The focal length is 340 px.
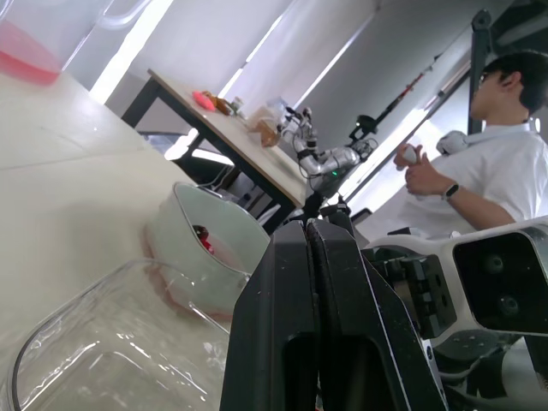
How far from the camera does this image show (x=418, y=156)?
3.111 ft

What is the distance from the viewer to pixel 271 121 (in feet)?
5.30

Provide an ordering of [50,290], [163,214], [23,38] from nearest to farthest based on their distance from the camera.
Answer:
[50,290] < [163,214] < [23,38]

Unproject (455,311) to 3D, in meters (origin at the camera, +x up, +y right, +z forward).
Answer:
(-0.051, 0.088, 0.163)

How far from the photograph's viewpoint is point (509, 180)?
931mm

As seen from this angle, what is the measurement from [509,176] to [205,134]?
3.206ft

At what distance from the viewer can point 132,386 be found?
0.24 metres

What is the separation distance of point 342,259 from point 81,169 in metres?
0.44

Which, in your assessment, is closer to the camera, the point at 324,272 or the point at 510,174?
the point at 324,272

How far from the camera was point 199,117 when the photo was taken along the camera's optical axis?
122.2 centimetres

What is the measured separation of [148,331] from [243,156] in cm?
98.4

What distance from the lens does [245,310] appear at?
6.6 cm

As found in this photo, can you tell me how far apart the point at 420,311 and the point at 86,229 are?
1.034ft

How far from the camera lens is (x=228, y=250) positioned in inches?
18.63

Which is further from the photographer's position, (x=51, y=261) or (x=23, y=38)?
(x=23, y=38)

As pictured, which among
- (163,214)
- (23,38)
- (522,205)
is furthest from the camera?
(522,205)

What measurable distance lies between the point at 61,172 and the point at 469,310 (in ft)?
1.38

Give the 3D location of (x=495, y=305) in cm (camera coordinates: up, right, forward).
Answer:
(-4.5, 10.0, 15.2)

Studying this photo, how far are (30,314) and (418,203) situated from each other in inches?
41.71

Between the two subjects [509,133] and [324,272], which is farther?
[509,133]

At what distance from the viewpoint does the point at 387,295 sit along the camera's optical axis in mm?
63

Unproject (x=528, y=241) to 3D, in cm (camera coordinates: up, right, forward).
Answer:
(-1.5, 11.0, 14.5)

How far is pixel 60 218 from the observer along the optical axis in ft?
1.06
